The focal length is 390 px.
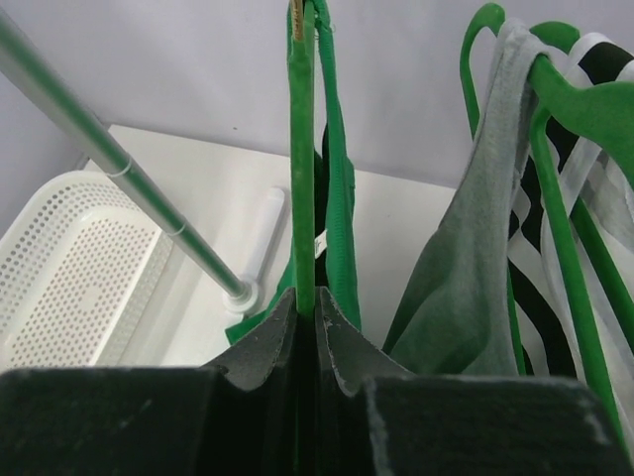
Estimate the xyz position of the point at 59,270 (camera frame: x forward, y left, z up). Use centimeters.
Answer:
(63.7, 42.6, -4.8)

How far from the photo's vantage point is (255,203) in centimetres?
65.8

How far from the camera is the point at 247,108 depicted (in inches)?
24.35

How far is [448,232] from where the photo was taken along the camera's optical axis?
267 millimetres

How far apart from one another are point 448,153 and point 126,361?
56.5cm

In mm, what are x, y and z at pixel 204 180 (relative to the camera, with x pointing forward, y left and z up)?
(689, 200, 107)

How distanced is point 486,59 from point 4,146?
755 millimetres

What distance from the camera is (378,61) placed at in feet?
1.521

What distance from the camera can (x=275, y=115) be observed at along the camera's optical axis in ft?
2.014

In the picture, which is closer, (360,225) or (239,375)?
(239,375)

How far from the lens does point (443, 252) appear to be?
27.4 centimetres

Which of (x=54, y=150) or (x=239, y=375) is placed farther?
(x=54, y=150)

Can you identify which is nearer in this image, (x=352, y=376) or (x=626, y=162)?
(x=352, y=376)

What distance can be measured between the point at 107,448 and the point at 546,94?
0.628 ft

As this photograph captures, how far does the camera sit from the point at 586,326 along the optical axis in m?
0.147

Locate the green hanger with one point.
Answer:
(302,169)

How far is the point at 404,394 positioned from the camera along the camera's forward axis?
33 mm

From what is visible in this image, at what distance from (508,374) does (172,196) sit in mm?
624
